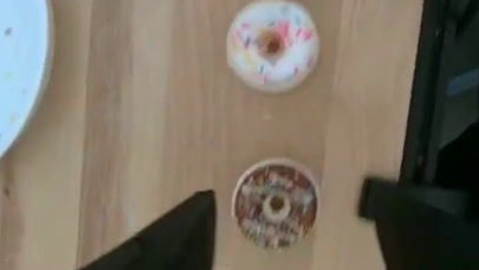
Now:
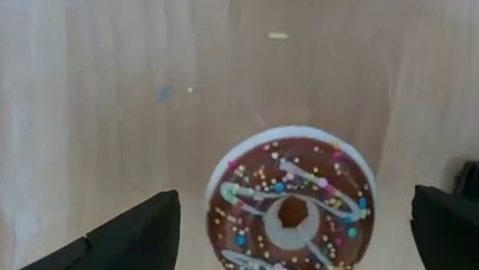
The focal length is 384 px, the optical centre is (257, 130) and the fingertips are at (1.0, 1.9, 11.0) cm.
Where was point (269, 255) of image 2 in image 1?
[266, 222]
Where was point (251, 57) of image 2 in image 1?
[255, 127]
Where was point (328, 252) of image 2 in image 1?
[295, 220]
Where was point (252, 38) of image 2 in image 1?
[255, 118]
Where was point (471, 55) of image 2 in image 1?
[361, 123]
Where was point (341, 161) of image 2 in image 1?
[299, 173]
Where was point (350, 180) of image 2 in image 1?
[303, 181]
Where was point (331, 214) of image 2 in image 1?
[295, 201]
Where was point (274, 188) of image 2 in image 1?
[267, 187]
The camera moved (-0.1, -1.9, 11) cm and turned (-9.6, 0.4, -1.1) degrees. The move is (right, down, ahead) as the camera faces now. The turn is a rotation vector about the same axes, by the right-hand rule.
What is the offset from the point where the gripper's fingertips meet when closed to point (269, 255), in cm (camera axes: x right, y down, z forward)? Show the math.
Same point in image 1: (266, 222)
Lens distortion: small
Corrected for the turn = (266, 222) rotated by (9.6, -0.4, 1.1) degrees = (262, 156)
Shift in y = 156 - 255 = -99 px
Pixels from centre = 156 - 130 = 26 px
Depth = (focal length * move down - pixels from centre * move ahead) / shift = (384 * (-1.9) - 26 * 11) / (-99) = (-729.6 - 286) / (-99) = -1015.6 / (-99) = 10.3 cm
Right of the camera = (x - centre x) * depth / focal length = (269 - 257) * 10.3 / 384 = 0.3 cm
Down from the camera = (y - centre y) * depth / focal length = (255 - 130) * 10.3 / 384 = 3.4 cm
Offset = (right, down, depth) - fingertips = (0.3, 3.4, 10.3) - (1.0, 1.9, 11.0) = (-0.7, 1.5, -0.7) cm
Would closing now pinch that exact spot? maybe
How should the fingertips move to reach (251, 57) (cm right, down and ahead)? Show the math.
Same point in image 1: (255, 127)
Lens distortion: small
Corrected for the turn = (255, 127) rotated by (9.6, -0.4, 1.1) degrees = (253, 62)
Shift in y = 62 - 57 = 5 px, too small to triangulate
Estimated depth: about 10.8 cm
Right of the camera = (x - centre x) * depth / focal length = (251 - 257) * 10.8 / 384 = -0.2 cm
Down from the camera = (y - centre y) * depth / focal length = (57 - 130) * 10.8 / 384 = -2.1 cm
Offset = (right, down, depth) - fingertips = (-0.2, -2.1, 10.8) - (1.0, 1.9, 11.0) = (-1.2, -4.0, -0.2) cm
Would closing now pinch that exact spot? no
